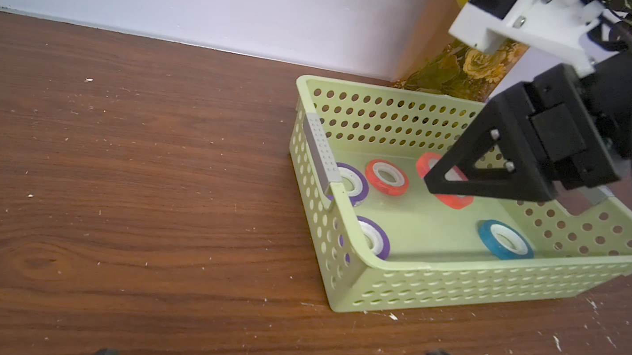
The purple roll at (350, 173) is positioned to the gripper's right.
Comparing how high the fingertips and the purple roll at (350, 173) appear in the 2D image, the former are lower.
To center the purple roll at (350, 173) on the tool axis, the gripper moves 8.9cm right and 5.8cm down.
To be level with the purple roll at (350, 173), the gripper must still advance 24.7cm.
